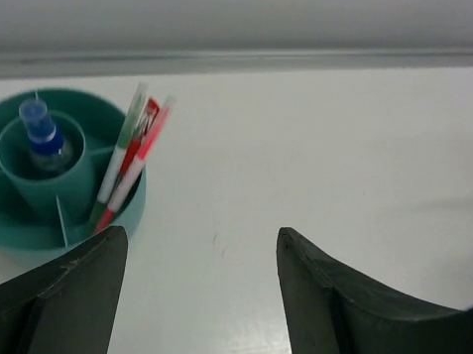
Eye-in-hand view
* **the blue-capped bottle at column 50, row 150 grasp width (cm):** 2.2
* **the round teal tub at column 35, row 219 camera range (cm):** 34.8
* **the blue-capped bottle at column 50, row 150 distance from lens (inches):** 10.8
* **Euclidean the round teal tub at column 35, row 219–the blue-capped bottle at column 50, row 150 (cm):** 10.2
